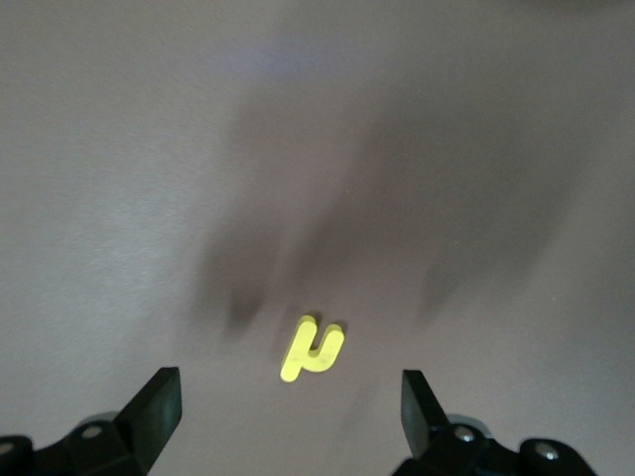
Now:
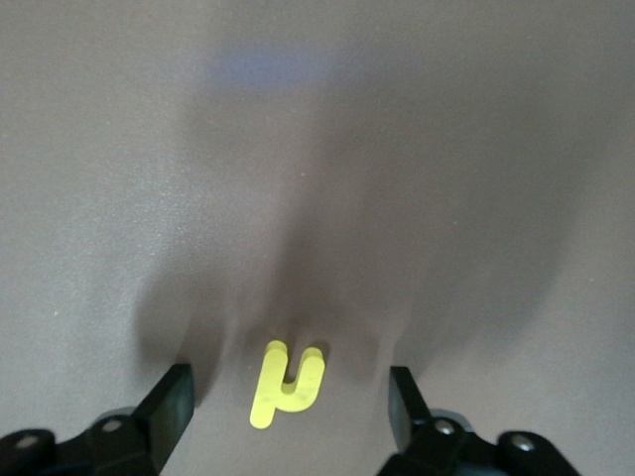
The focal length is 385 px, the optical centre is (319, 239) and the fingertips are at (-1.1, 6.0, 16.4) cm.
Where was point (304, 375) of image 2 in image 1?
[326, 344]
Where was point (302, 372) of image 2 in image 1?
[325, 341]
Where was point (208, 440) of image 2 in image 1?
[244, 387]
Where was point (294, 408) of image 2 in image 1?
[316, 368]
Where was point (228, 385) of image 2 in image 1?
[265, 346]
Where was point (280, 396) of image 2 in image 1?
[306, 358]
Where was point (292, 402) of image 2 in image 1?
[315, 364]
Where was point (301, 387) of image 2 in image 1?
[323, 353]
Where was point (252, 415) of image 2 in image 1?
[283, 370]
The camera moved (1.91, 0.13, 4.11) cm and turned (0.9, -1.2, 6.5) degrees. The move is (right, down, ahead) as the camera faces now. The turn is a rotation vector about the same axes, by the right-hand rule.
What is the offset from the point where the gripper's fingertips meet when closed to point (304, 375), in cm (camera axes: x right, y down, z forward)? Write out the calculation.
Same point in image 1: (326, 344)
Lens distortion: small
With the camera's turn undone = (326, 344) rotated by (-0.9, 1.2, -6.5) degrees = (346, 349)
Shift in x = 346 - 304 = 42 px
Pixels from centre = 346 - 319 = 27 px
Depth = (focal length * move right - pixels from centre * move ahead) / shift = (385 * 1.91 - 27 * 4.11) / 42 = (735.35 - 110.97) / 42 = 624.38 / 42 = 14.9 cm
Right of the camera = (x - centre x) * depth / focal length = (304 - 319) * 14.9 / 385 = -0.6 cm
Down from the camera = (y - centre y) * depth / focal length = (375 - 239) * 14.9 / 385 = 5.3 cm
From the fingertips = (right, down, depth) - fingertips = (-0.6, 5.3, 14.9) - (-1.1, 6.0, 16.4) = (0.5, -0.7, -1.5) cm
Between the fingers? yes
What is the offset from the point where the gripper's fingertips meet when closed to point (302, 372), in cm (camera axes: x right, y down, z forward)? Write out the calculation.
Same point in image 1: (325, 341)
Lens distortion: small
With the camera's turn undone = (325, 341) rotated by (-0.9, 1.2, -6.5) degrees = (345, 346)
Shift in x = 345 - 302 = 43 px
Pixels from centre = 345 - 319 = 26 px
Depth = (focal length * move right - pixels from centre * move ahead) / shift = (385 * 1.91 - 26 * 4.11) / 43 = (735.35 - 106.86) / 43 = 628.49 / 43 = 14.6 cm
Right of the camera = (x - centre x) * depth / focal length = (302 - 319) * 14.6 / 385 = -0.6 cm
Down from the camera = (y - centre y) * depth / focal length = (372 - 239) * 14.6 / 385 = 5.0 cm
From the fingertips = (right, down, depth) - fingertips = (-0.6, 5.0, 14.6) - (-1.1, 6.0, 16.4) = (0.5, -1.0, -1.8) cm
Between the fingers? maybe
